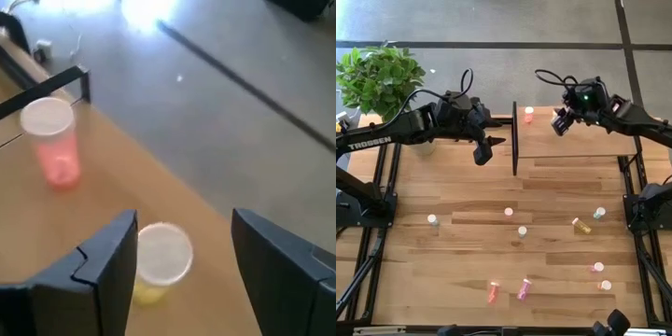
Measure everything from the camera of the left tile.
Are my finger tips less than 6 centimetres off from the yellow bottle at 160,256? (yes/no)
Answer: yes
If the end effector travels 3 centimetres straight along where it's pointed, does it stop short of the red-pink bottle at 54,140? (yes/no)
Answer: yes
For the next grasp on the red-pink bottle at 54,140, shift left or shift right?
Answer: Left, that's it.
